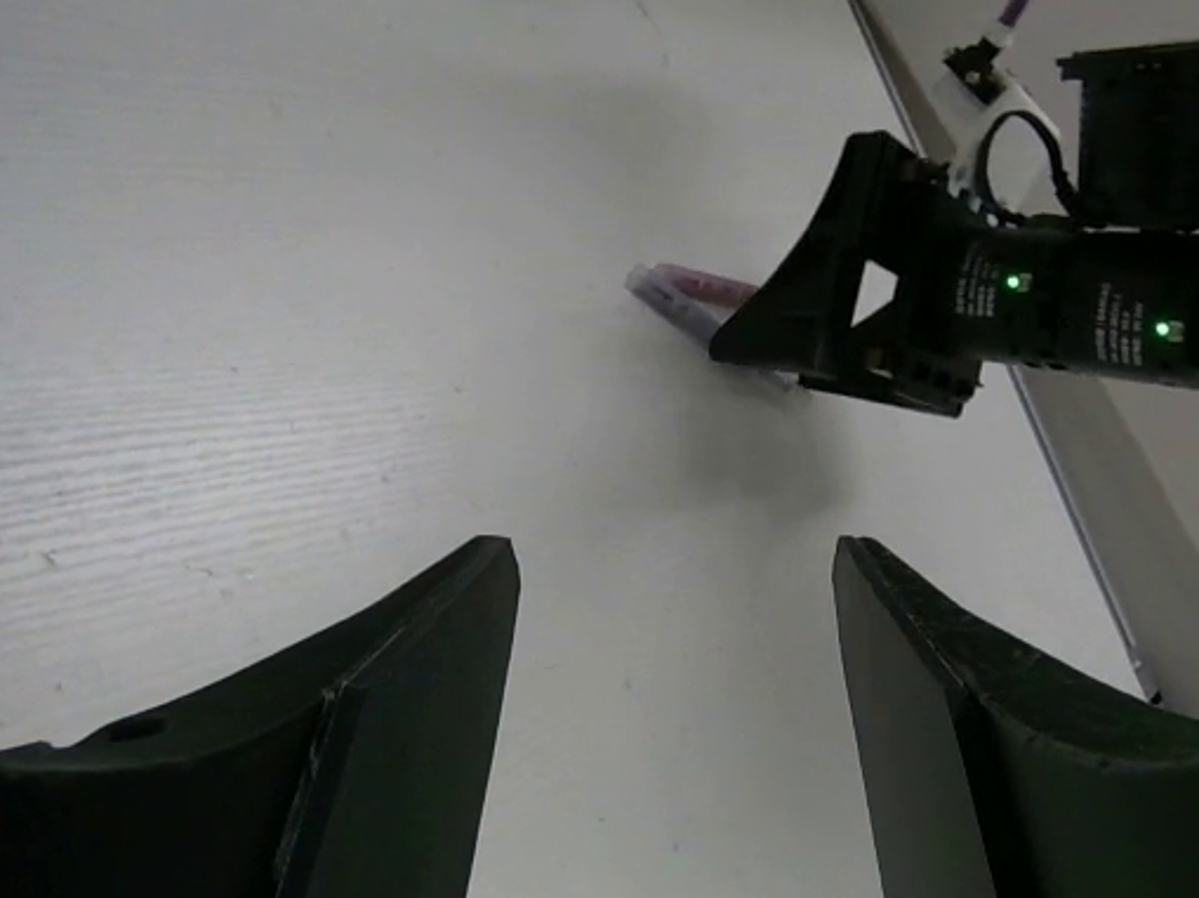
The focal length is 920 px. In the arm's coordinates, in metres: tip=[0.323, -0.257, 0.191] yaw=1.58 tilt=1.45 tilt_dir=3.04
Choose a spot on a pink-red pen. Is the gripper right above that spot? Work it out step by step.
Pink-red pen: at (691, 300)
Going straight down, the gripper lands at: (282, 740)
Error right in the image ≈ 0.143 m
Error up in the image ≈ 0.228 m
Image right, in the arm's axes = (cos(yaw), sin(yaw)) = (cos(1.58), sin(1.58)) = (-0.009, 1.000)
Image up, in the arm's axes = (-sin(yaw), cos(yaw)) = (-1.000, -0.009)
Move = error right × image right + error up × image up = 0.143 × (-0.009, 1.000) + 0.228 × (-1.000, -0.009) = (-0.229, 0.141) m
New position = tip + move = (0.323, -0.257) + (-0.229, 0.141) = (0.094, -0.116) m
Length of the move = √((-0.229)² + 0.141²) = 0.269 m
Lined up (within 0.02 m)? 0.269 ≥ 0.02, so no
